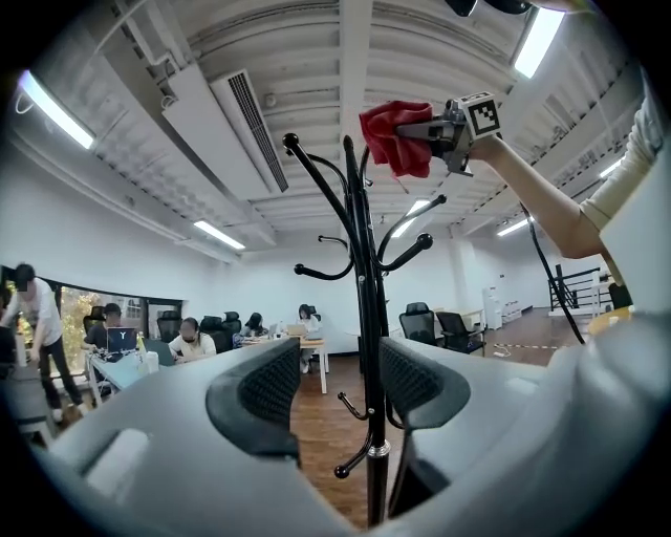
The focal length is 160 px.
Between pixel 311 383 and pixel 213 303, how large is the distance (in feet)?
10.188

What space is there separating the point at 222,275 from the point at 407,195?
451.7 centimetres

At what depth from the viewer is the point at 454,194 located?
2077 millimetres

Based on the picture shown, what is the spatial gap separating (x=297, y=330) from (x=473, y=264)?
447.4 centimetres

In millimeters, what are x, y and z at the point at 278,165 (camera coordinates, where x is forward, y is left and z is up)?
(1458, 626, 1059)

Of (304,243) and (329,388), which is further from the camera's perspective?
(304,243)

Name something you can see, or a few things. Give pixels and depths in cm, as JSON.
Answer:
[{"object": "cloth", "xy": [392, 137], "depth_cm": 24.6}, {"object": "pole", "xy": [368, 315], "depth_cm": 25.8}]

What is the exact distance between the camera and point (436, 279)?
3411 mm

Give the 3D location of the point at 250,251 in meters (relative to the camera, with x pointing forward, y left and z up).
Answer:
(3.642, 2.177, 0.346)

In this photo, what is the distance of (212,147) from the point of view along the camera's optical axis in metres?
1.009

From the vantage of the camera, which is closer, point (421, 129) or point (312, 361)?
point (421, 129)

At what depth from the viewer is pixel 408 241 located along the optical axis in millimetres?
3616

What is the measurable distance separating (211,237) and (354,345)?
379.3 cm

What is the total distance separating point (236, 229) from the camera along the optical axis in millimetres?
3196

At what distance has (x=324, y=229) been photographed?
3667mm

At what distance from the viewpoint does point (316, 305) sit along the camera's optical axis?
3.332 m

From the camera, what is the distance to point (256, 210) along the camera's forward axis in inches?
103.91

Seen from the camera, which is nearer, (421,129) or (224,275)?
(421,129)
